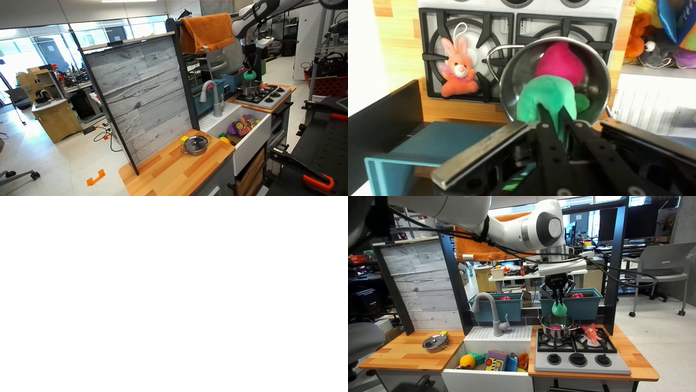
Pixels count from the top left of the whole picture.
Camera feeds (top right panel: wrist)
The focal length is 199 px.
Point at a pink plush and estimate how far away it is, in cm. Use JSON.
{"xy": [558, 63], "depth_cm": 23.8}
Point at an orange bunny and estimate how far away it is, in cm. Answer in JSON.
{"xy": [458, 70], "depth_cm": 28.3}
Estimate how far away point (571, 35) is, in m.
0.283
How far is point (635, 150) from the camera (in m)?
0.107
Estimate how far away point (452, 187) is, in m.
0.078
